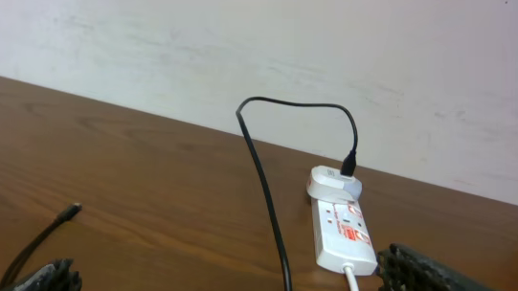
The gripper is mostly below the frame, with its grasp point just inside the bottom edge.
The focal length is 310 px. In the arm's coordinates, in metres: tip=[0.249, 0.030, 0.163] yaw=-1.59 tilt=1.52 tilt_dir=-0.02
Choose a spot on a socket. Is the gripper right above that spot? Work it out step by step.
Socket: at (341, 224)
Where the gripper would land: below the picture
Gap right in the picture ≈ 0.177 m
Gap up in the picture ≈ 0.238 m
Picture right, in the arm's axes = (cos(yaw), sin(yaw)) = (cos(-1.59), sin(-1.59)) = (-0.019, -1.000)
Picture up, in the arm's axes = (-sin(yaw), cos(yaw)) = (1.000, -0.019)
Move = gap right × picture right + gap up × picture up = 0.177 × (-0.019, -1.000) + 0.238 × (1.000, -0.019) = (0.235, -0.182) m
Target = tip + move = (0.249, 0.030) + (0.235, -0.182) = (0.484, -0.152) m
Distance to move = √(0.235² + (-0.182)²) = 0.297 m
Lined up (within 0.02 m)? 0.297 ≥ 0.02, so no
